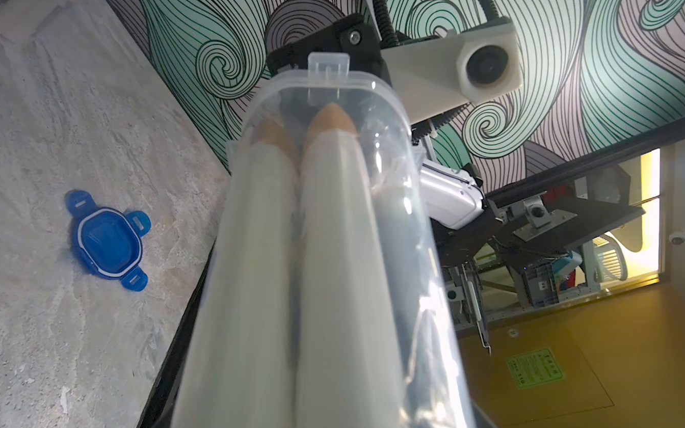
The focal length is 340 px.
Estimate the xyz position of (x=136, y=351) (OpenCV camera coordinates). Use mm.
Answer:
(-245, 152, 389)

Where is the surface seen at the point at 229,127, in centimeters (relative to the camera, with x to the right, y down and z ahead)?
(-25.7, -18.2, 75.2)

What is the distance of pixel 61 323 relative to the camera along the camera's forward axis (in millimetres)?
321

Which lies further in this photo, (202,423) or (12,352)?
(12,352)

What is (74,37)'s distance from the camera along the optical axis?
1.493 ft

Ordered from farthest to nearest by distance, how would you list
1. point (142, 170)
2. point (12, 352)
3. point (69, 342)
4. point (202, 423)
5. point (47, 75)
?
point (142, 170), point (47, 75), point (69, 342), point (12, 352), point (202, 423)

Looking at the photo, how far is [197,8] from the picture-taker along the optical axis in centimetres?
62.6

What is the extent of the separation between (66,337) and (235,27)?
565mm

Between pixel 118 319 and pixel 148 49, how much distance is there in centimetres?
52.4

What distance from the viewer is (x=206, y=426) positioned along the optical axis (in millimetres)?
61

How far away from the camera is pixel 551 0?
661 mm

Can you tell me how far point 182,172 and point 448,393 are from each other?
1.974 feet

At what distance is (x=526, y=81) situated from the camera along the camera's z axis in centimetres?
73.3

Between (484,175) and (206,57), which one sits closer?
(206,57)

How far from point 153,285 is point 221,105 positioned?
0.420 m

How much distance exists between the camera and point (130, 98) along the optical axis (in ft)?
1.701

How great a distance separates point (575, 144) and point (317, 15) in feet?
2.054

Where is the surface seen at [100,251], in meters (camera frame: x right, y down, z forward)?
(-0.283, 0.041, 0.378)

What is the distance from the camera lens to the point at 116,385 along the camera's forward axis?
35.3 centimetres

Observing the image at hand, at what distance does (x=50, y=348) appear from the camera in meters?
0.305

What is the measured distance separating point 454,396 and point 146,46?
797 millimetres

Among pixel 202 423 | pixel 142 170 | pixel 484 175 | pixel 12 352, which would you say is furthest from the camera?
pixel 484 175

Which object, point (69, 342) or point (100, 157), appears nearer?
point (69, 342)
